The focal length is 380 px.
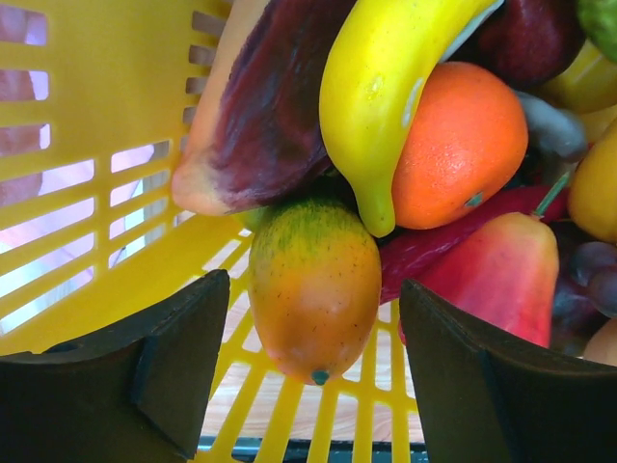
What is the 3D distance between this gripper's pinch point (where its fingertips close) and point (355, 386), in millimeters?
55

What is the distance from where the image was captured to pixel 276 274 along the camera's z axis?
0.15m

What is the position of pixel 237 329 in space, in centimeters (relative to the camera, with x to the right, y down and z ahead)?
(-3.5, 4.3, 17.3)

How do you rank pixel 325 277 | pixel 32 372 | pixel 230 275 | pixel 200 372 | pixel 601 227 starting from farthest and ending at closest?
pixel 230 275 → pixel 601 227 → pixel 325 277 → pixel 200 372 → pixel 32 372

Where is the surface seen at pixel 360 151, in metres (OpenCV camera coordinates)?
(0.016, -0.028, 0.129)

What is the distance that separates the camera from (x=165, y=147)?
7.23 inches

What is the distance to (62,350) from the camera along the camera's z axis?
0.225 feet

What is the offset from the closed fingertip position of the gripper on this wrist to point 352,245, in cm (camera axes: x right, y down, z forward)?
(1.6, -1.4, 0.2)

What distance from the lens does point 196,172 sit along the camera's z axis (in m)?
0.18

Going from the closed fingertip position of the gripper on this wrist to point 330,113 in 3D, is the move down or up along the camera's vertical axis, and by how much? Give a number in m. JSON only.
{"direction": "up", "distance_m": 0.060}

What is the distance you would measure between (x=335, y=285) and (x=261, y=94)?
0.10 m

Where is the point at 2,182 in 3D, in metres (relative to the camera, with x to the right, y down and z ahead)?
(-0.093, -0.016, 0.111)

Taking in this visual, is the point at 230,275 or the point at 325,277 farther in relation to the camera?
the point at 230,275

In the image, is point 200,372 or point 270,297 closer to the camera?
point 200,372

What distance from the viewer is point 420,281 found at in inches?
7.07

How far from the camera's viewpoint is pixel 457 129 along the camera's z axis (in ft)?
0.46

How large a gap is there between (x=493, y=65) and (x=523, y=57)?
0.02 metres

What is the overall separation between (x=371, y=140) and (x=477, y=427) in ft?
0.29

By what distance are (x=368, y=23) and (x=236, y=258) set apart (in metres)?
0.16

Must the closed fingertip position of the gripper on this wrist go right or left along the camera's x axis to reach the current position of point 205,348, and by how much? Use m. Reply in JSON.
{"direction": "left", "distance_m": 0.034}

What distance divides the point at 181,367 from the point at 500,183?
0.15 m

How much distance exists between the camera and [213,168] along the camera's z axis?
18.0cm

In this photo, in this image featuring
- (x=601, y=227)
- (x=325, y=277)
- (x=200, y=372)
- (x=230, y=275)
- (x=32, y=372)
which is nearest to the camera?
(x=32, y=372)

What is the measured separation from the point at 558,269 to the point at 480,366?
0.12 metres

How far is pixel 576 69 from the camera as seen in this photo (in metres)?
0.20

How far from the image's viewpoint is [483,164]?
0.15 m

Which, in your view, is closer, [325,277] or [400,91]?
[400,91]
